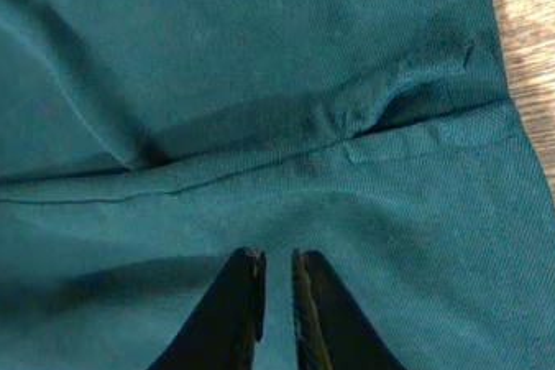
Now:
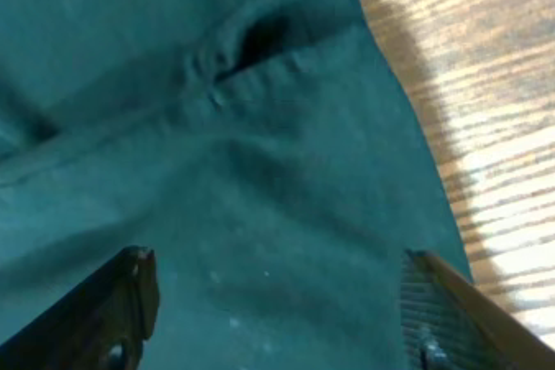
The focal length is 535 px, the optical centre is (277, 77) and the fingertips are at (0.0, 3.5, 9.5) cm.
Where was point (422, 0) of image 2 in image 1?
out of view
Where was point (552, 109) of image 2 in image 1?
out of view
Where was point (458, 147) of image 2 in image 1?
out of view
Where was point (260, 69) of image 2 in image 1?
[401, 133]
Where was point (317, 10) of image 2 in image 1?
[465, 82]
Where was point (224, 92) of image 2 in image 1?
[360, 150]
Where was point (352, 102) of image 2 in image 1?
[488, 177]
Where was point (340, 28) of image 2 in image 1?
[489, 104]
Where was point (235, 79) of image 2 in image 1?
[374, 139]
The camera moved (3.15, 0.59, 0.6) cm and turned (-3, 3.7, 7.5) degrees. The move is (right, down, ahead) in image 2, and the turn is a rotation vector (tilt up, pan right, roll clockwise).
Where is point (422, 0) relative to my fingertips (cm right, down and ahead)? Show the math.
In image 1: out of view, so can't triangulate
Depth by eye ≈ 14.3 cm
Right of the camera = (x - centre x) * depth / focal length = (422 - 277) * 14.3 / 535 = 3.9 cm
Down from the camera = (y - centre y) * depth / focal length = (0 - 77) * 14.3 / 535 = -2.1 cm
From the fingertips = (right, down, depth) - fingertips = (3.9, -2.1, 14.3) - (0.0, 3.5, 9.5) = (3.9, -5.6, 4.8) cm
Between the fingers? no
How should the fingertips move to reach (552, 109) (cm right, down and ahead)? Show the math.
In image 1: out of view, so can't triangulate
Depth by eye ≈ 13.7 cm
Right of the camera = (x - centre x) * depth / focal length = (552 - 277) * 13.7 / 535 = 7.0 cm
Down from the camera = (y - centre y) * depth / focal length = (109 - 77) * 13.7 / 535 = 0.8 cm
From the fingertips = (right, down, depth) - fingertips = (7.0, 0.8, 13.7) - (0.0, 3.5, 9.5) = (7.0, -2.7, 4.2) cm
Between the fingers? no
